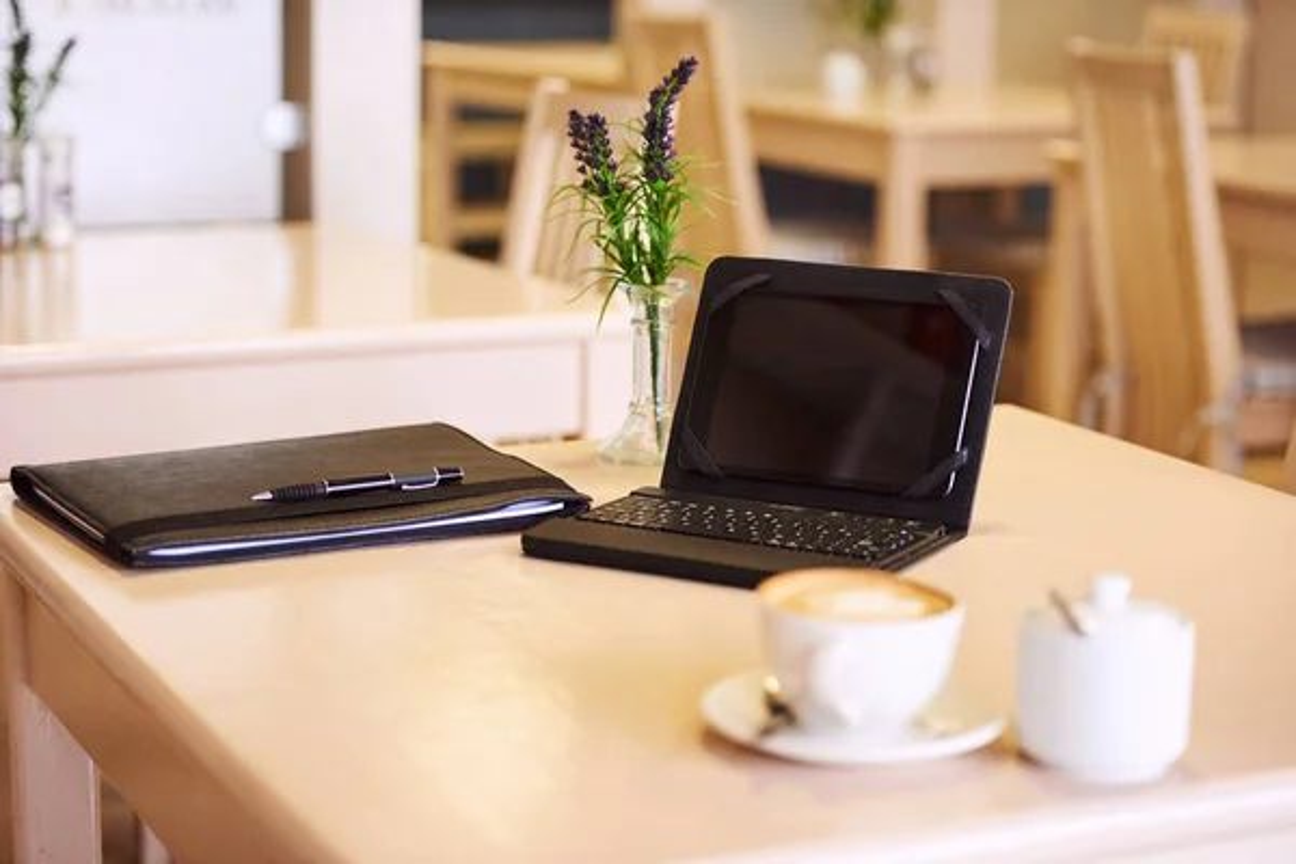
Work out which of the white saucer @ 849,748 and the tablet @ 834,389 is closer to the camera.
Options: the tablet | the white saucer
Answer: the white saucer
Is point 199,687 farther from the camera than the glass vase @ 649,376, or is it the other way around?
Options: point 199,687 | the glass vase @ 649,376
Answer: the glass vase @ 649,376
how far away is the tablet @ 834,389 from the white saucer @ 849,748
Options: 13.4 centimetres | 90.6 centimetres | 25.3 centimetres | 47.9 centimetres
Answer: 47.9 centimetres
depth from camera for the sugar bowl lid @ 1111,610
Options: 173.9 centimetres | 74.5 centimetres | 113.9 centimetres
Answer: 173.9 centimetres
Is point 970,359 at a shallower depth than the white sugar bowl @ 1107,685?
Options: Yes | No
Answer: No
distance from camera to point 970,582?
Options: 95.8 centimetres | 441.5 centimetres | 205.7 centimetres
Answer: 205.7 centimetres
